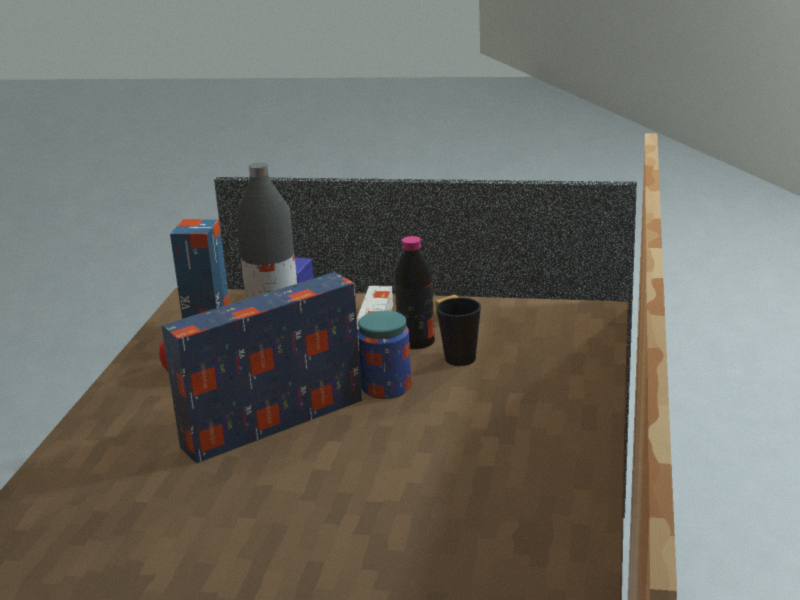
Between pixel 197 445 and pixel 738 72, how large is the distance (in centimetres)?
354.7

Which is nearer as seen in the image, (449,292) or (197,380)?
(197,380)

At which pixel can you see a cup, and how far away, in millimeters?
(459, 329), 1834 millimeters

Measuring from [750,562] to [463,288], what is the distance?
832mm

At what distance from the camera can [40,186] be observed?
4974 millimetres

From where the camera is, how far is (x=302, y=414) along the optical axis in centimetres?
172.6

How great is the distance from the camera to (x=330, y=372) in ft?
5.677

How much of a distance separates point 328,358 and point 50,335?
2141 millimetres

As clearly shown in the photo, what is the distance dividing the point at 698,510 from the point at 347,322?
1248mm

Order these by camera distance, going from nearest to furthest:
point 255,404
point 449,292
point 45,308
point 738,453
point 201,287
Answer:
point 255,404 → point 201,287 → point 449,292 → point 738,453 → point 45,308

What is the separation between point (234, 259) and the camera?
8.233 feet

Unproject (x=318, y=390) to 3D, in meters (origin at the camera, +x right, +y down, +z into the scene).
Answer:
(-0.121, 0.135, 1.728)

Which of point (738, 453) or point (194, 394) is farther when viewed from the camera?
point (738, 453)

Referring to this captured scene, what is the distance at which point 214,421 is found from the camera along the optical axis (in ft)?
5.379

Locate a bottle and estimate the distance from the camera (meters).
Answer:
(265,236), 1.873 meters

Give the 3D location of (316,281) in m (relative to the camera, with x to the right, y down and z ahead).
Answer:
(-0.123, -0.027, 1.713)

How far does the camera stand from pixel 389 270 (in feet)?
8.045

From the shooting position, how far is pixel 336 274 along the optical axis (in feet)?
5.685

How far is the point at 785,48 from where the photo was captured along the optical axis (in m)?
4.302
